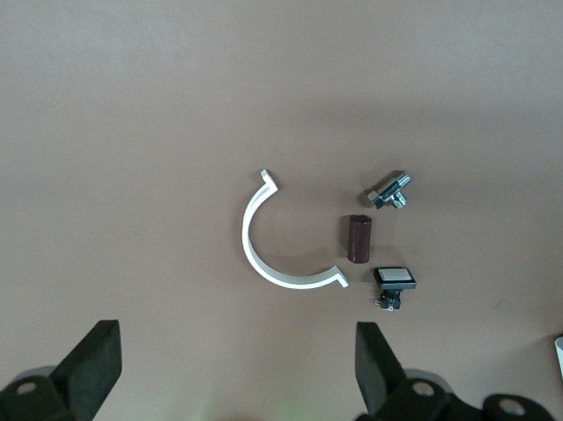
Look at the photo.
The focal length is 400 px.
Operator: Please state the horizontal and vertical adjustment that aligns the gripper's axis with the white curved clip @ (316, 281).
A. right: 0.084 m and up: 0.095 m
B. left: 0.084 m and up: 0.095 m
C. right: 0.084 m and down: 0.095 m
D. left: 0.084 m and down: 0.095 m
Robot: C
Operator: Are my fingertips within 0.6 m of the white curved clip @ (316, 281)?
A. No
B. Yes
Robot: B
